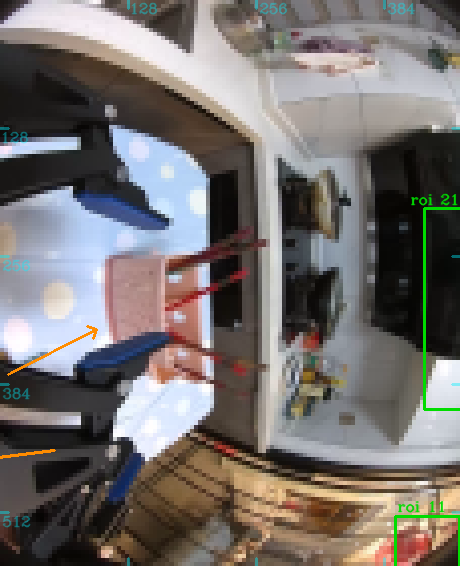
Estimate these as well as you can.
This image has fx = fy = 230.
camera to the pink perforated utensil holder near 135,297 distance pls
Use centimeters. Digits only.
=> 27.6
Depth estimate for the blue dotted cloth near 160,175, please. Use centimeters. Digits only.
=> 38.6
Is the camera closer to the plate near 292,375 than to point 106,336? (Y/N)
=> N
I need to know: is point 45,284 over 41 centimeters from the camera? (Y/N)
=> N
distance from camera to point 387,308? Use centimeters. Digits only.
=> 91.4
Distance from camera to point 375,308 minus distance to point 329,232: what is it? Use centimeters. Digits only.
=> 14.4
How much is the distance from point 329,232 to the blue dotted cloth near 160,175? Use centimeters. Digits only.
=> 70.0
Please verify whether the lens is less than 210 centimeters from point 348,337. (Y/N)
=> Y
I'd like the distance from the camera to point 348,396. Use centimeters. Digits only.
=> 118.3
